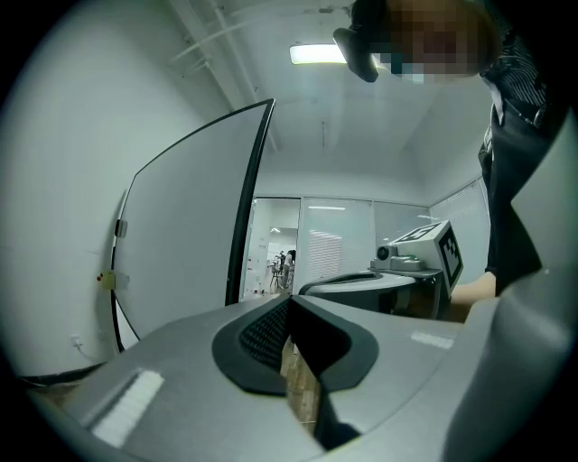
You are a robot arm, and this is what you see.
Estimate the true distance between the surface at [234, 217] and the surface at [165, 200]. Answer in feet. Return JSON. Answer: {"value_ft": 1.1}
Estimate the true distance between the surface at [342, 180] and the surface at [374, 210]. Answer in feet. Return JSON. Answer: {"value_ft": 2.7}
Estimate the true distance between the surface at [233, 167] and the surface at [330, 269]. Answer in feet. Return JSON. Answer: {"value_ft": 7.2}
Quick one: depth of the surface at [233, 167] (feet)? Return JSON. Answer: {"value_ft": 0.9}
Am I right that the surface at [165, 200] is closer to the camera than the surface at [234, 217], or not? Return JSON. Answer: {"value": false}
